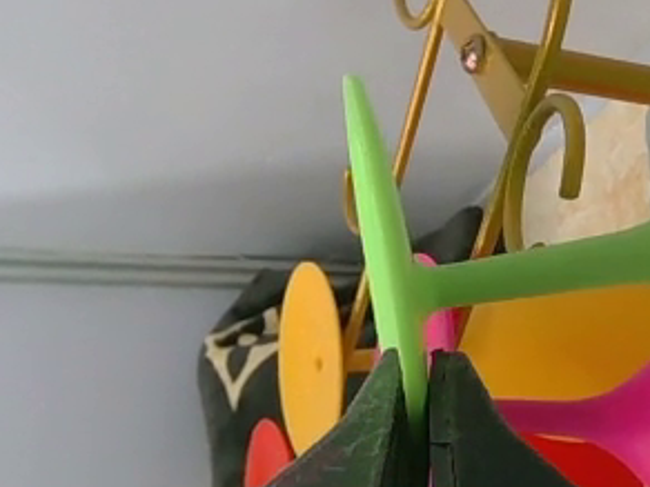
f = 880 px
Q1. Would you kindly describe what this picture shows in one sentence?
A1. A dark gripper is at a bright green plastic object with a long stem, in front of a gold metal rack, with yellow, red and pink objects, a black bag-like item and a plain grey surface around it.

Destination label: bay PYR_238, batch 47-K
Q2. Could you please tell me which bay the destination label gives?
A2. The destination label gives bay PYR_238.

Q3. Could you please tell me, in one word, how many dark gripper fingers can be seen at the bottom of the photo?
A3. Two

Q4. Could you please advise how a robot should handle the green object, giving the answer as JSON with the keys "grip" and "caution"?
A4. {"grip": "close gently on the thin flat part and keep it steady", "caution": "move slowly so the stem does not catch on the metal rack or nearby objects"}

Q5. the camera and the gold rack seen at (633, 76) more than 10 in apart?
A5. No

